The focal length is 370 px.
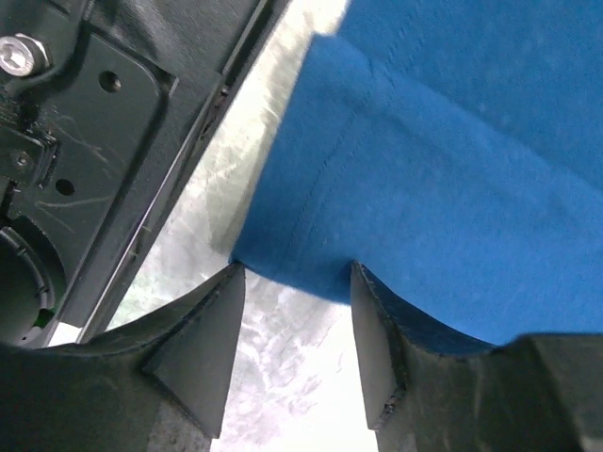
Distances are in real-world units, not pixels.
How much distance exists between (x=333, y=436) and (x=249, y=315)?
10.2 centimetres

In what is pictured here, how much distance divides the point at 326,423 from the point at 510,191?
0.155 m

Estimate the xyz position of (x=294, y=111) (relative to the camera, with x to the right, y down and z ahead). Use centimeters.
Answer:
(-0.5, -3.7, 12.3)

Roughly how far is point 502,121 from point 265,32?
86mm

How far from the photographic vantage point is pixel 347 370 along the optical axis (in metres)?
0.187

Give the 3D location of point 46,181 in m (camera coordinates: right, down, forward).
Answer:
(-0.090, -0.015, 0.126)

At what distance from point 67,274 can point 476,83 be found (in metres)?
0.166

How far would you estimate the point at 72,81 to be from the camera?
4.39 inches

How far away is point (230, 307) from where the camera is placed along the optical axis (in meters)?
0.120

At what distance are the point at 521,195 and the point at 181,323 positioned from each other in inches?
5.13

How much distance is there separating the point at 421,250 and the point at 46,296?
0.147 meters

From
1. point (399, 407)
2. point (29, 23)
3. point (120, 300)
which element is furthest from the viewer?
point (120, 300)

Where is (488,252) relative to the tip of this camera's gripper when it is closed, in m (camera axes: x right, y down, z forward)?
(0.081, -0.006, 0.006)

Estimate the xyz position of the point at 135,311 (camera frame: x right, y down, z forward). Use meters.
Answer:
(-0.076, 0.038, 0.162)

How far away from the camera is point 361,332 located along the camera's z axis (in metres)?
0.112

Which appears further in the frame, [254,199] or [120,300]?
[120,300]

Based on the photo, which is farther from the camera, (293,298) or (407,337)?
(293,298)

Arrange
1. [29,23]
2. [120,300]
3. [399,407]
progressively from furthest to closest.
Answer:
[120,300] → [29,23] → [399,407]

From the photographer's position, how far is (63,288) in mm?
145

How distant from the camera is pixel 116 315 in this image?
0.162 metres

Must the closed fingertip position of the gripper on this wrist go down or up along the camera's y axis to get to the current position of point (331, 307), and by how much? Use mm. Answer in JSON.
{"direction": "down", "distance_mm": 19}

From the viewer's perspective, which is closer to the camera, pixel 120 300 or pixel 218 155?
pixel 218 155

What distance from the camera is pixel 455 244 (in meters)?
0.152

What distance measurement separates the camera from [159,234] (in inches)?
5.70

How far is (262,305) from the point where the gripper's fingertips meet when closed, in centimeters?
2.7

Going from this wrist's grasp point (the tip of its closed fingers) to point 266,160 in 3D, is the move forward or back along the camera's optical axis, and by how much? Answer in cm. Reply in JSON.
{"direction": "back", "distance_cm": 1.9}

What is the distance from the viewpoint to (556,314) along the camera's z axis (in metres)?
0.173
